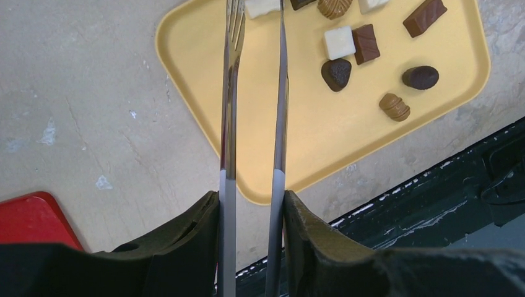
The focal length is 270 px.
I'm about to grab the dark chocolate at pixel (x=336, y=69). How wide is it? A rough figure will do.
1 in
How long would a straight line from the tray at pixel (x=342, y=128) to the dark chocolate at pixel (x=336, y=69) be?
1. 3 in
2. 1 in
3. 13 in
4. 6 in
1
